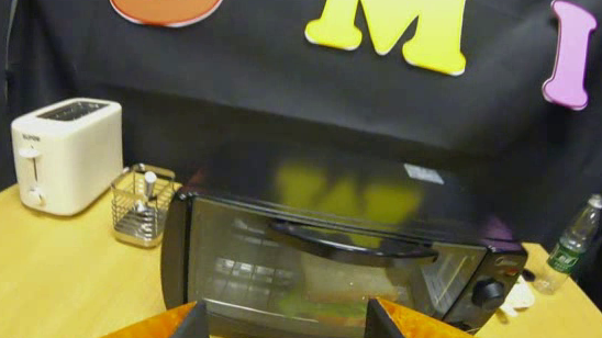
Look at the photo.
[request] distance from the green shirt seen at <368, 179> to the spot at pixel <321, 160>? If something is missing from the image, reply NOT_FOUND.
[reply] NOT_FOUND
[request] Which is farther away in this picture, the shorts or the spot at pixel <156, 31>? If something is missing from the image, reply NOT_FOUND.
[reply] NOT_FOUND
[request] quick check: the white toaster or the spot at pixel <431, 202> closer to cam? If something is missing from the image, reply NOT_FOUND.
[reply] the spot at pixel <431, 202>
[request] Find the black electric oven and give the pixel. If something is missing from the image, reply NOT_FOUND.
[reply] <323, 270>
